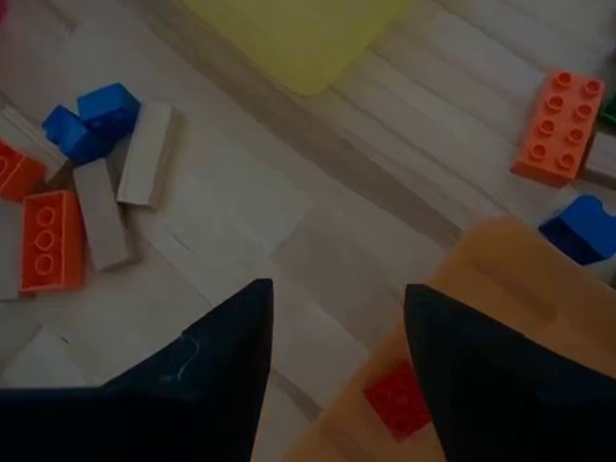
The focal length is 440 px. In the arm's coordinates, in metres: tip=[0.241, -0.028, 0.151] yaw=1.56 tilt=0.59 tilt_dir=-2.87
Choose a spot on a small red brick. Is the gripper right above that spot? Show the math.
Small red brick: pixel (396, 397)
Going straight down, the gripper lands at: (371, 305)
Error right in the picture ≈ 0.013 m
Error up in the picture ≈ -0.050 m
Picture right, in the arm's axes = (cos(yaw), sin(yaw)) = (cos(1.56), sin(1.56)) = (0.011, 1.000)
Picture up, in the arm's axes = (-sin(yaw), cos(yaw)) = (-1.000, 0.011)
Move = error right · picture right + error up · picture up = 0.013 · (0.011, 1.000) + (-0.050) · (-1.000, 0.011) = (0.050, 0.012) m
Target = tip + move = (0.241, -0.028) + (0.050, 0.012) = (0.291, -0.016) m
Length of the move = √(0.050² + 0.012²) = 0.051 m
Lined up (within 0.02 m)? 0.051 ≥ 0.02, so no
